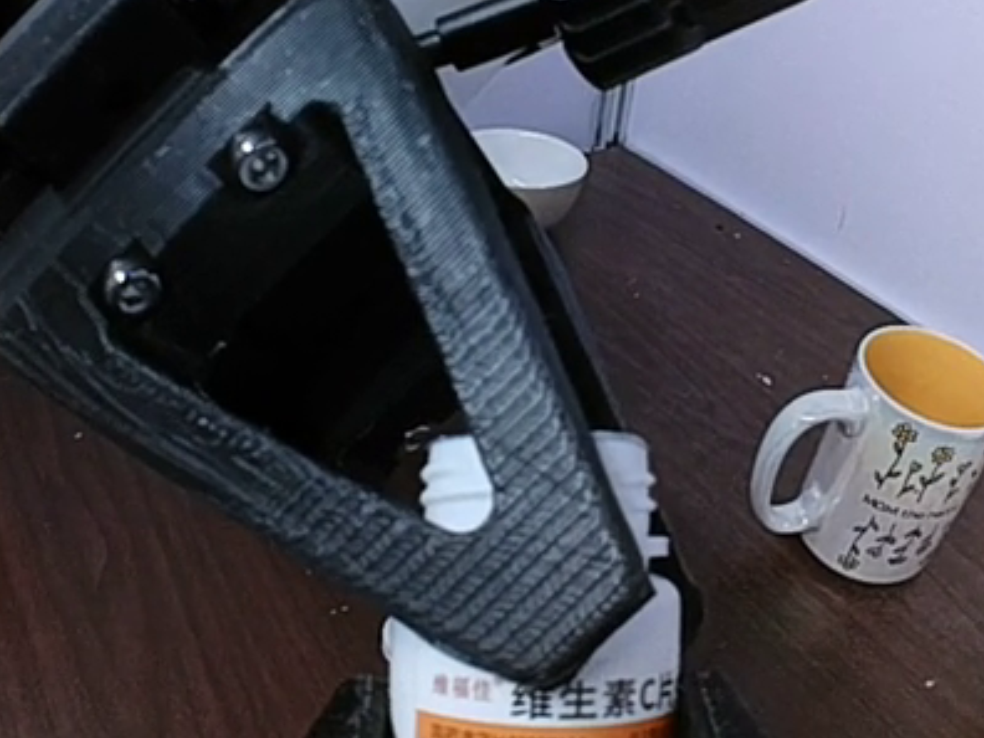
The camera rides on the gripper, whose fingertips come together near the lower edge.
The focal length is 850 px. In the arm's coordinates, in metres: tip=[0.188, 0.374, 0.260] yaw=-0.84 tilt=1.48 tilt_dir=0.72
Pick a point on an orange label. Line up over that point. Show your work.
Orange label: at (535, 714)
Where the gripper would land: (539, 717)
Gap right in the image ~ -0.002 m
Gap up in the image ~ -0.010 m
Image right, in the arm's axes = (cos(yaw), sin(yaw)) = (cos(-0.84), sin(-0.84)) = (0.667, -0.745)
Image up, in the arm's axes = (-sin(yaw), cos(yaw)) = (0.745, 0.667)
Move = gap right * image right + gap up * image up = -0.002 * (0.667, -0.745) + (-0.010) * (0.745, 0.667) = (-0.009, -0.005) m
Target = tip + move = (0.188, 0.374) + (-0.009, -0.005) = (0.179, 0.369) m
Distance to move = sqrt((-0.009)**2 + (-0.005)**2) = 0.010 m
Lined up already (within 0.02 m)? 0.010 < 0.02, so yes
